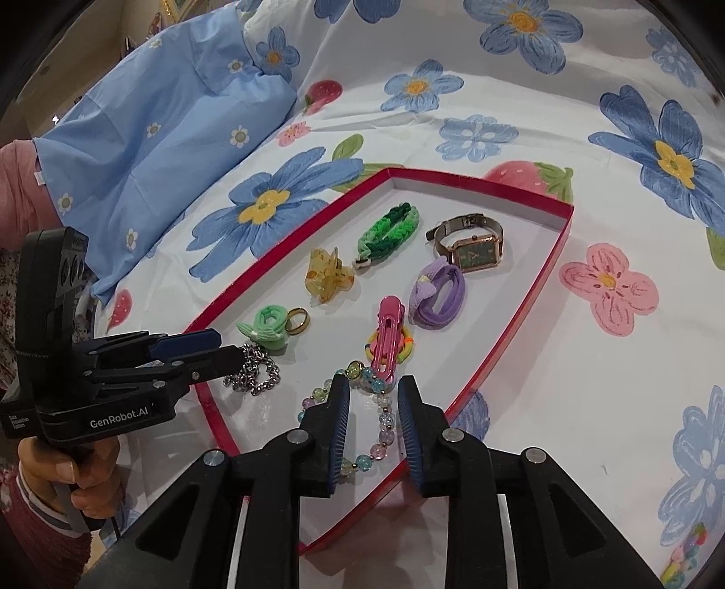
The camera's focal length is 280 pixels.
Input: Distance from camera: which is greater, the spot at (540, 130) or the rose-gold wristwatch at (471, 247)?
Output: The spot at (540, 130).
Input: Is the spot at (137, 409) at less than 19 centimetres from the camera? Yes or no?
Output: Yes.
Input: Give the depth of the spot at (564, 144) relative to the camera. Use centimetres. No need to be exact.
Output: Approx. 23 centimetres.
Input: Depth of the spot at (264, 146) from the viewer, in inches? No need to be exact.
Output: Approx. 19 inches.
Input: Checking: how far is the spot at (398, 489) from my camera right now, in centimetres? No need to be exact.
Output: Approx. 12 centimetres.
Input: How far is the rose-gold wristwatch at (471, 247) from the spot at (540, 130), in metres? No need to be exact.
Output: Approx. 0.25 metres.
